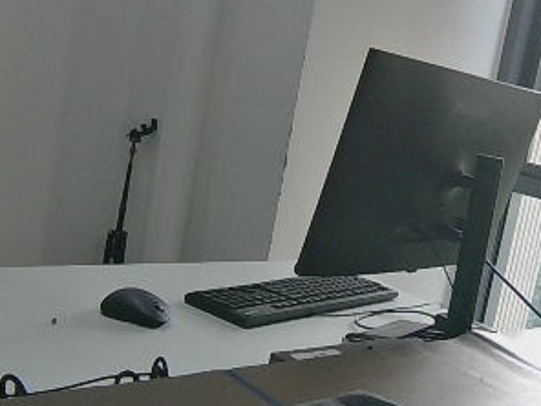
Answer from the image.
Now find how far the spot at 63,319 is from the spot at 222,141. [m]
About 1.56 m.

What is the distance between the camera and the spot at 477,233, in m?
About 1.28 m.

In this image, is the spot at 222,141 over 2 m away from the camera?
Yep.

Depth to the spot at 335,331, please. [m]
About 1.40 m.

